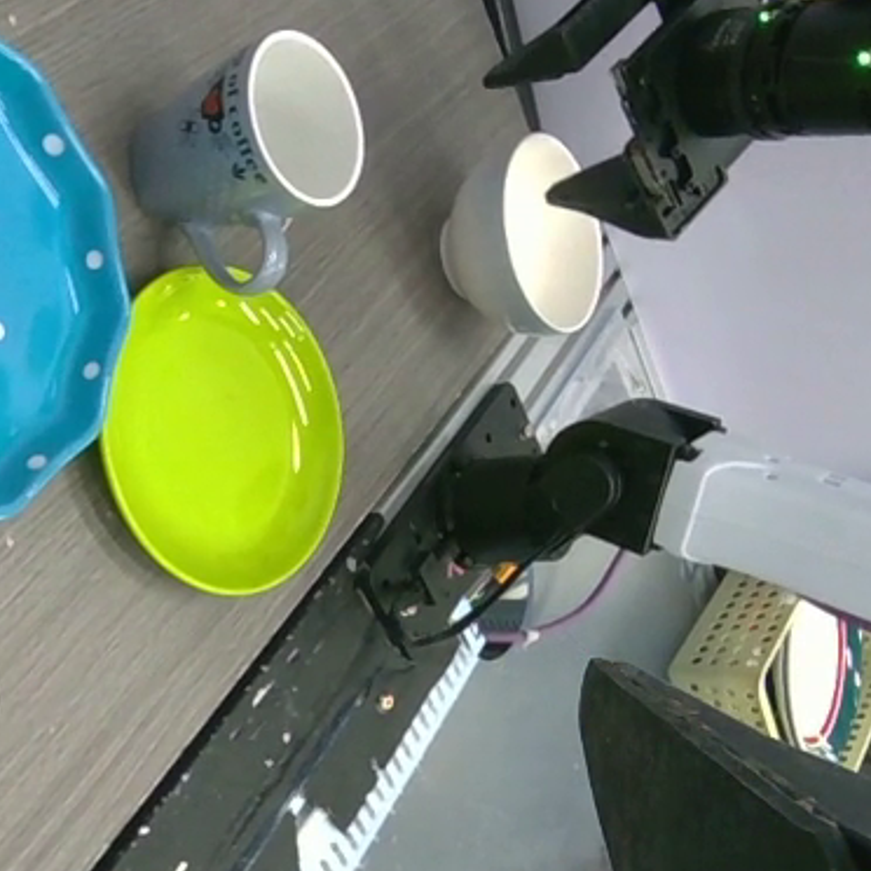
If the camera turned toward the mug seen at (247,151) and badly overshot, from which edge of the view would the mug leave, right or left? right
If I add a logo on one half, which half keeps it off the mug, right or left? right
